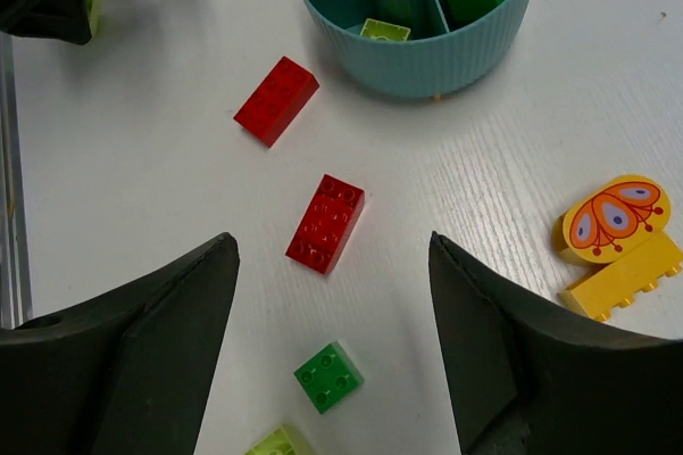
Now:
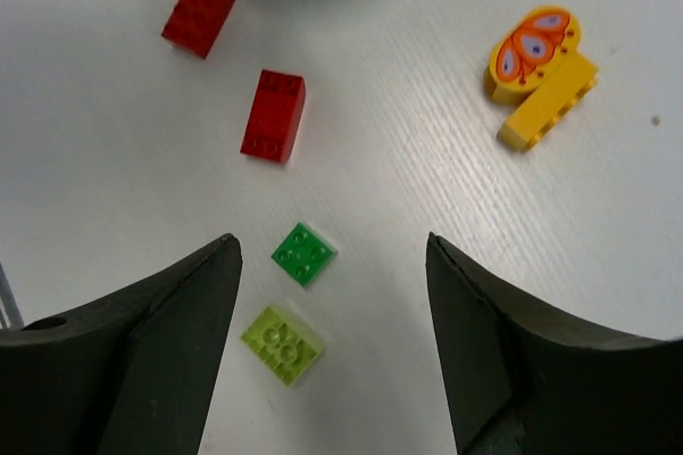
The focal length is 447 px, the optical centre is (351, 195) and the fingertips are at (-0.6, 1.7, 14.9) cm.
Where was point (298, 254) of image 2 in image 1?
[322, 379]
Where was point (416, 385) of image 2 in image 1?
out of view
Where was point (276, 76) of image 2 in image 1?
[338, 184]
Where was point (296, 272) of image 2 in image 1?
[316, 398]
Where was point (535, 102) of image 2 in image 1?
[607, 278]
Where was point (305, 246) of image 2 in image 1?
[331, 371]
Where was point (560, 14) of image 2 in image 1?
[650, 188]
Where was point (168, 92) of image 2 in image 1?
[228, 174]
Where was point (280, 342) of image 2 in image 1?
out of view
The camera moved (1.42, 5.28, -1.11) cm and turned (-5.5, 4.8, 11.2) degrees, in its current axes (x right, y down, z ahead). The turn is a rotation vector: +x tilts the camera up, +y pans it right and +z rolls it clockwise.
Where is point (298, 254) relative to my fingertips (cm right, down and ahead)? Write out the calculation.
Match in image 1: (322, 379)
Lens distortion: small
Corrected for the turn = (322, 379) rotated by (5.5, -4.8, -11.2) degrees = (317, 337)
Shift in y = 337 - 254 = 83 px
Pixels from centre = 337 - 195 = 142 px
Depth = (focal length × move down - pixels from centre × move ahead) / shift = (447 × 5.28 - 142 × (-1.11)) / 83 = (2360.16 - (-157.62)) / 83 = 2517.78 / 83 = 30.3 cm
Right of the camera = (x - centre x) × depth / focal length = (298 - 351) × 30.3 / 447 = -3.6 cm
Down from the camera = (y - centre y) × depth / focal length = (254 - 195) × 30.3 / 447 = 4.0 cm
Offset = (right, down, depth) - fingertips = (-3.6, 4.0, 30.3) - (-0.6, 1.7, 14.9) = (-3.0, 2.3, 15.4) cm
Between the fingers? no
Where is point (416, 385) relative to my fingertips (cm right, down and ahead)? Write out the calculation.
Match in image 1: out of view, so can't triangulate
Estimated depth ≈ 29.9 cm
Right of the camera = (x - centre x) × depth / focal length = (416 - 351) × 29.9 / 447 = 4.3 cm
Down from the camera = (y - centre y) × depth / focal length = (385 - 195) × 29.9 / 447 = 12.7 cm
Offset = (right, down, depth) - fingertips = (4.3, 12.7, 29.9) - (-0.6, 1.7, 14.9) = (4.9, 11.0, 15.0) cm
Between the fingers? no
